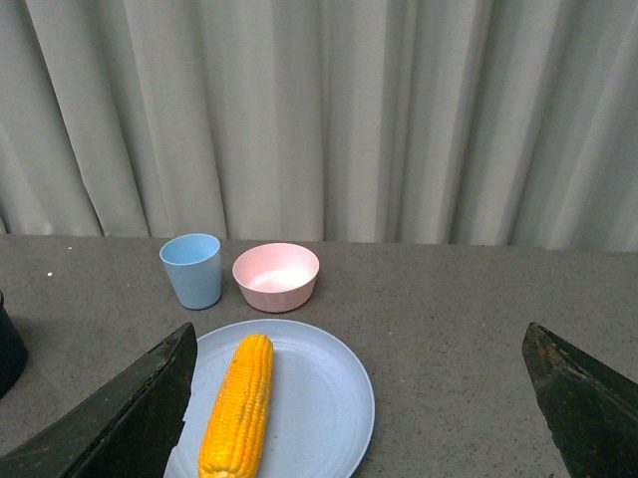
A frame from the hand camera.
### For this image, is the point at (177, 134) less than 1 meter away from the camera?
Yes

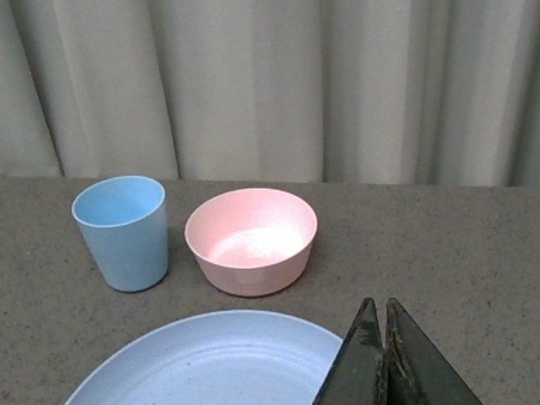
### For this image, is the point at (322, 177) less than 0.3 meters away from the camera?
No

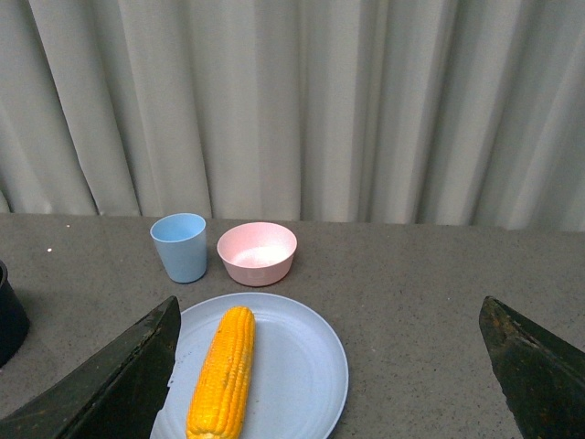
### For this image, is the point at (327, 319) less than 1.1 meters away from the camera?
Yes

